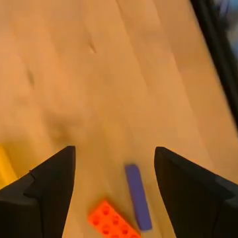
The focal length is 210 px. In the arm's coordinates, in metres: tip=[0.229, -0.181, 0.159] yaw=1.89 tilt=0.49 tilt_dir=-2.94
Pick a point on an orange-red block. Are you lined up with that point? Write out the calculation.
Orange-red block: pixel (113, 221)
Where the gripper would land: (96, 154)
Error right in the picture ~ 0.021 m
Error up in the picture ~ -0.081 m
Picture right, in the arm's axes = (cos(yaw), sin(yaw)) = (cos(1.89), sin(1.89)) = (-0.314, 0.949)
Picture up, in the arm's axes = (-sin(yaw), cos(yaw)) = (-0.949, -0.314)
Move = error right * picture right + error up * picture up = 0.021 * (-0.314, 0.949) + (-0.081) * (-0.949, -0.314) = (0.070, 0.045) m
Goal = tip + move = (0.229, -0.181) + (0.070, 0.045) = (0.299, -0.136) m
Length of the move = sqrt(0.070**2 + 0.045**2) = 0.083 m
Lined up (within 0.02 m)? 0.083 >= 0.02, so no
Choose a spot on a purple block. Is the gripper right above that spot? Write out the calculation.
Purple block: pixel (138, 196)
Where the gripper would land: (96, 154)
Error right in the picture ~ 0.050 m
Error up in the picture ~ -0.050 m
Picture right, in the arm's axes = (cos(yaw), sin(yaw)) = (cos(1.89), sin(1.89)) = (-0.314, 0.949)
Picture up, in the arm's axes = (-sin(yaw), cos(yaw)) = (-0.949, -0.314)
Move = error right * picture right + error up * picture up = 0.050 * (-0.314, 0.949) + (-0.050) * (-0.949, -0.314) = (0.032, 0.063) m
Goal = tip + move = (0.229, -0.181) + (0.032, 0.063) = (0.261, -0.118) m
Length of the move = sqrt(0.032**2 + 0.063**2) = 0.071 m
Lined up (within 0.02 m)? 0.071 >= 0.02, so no
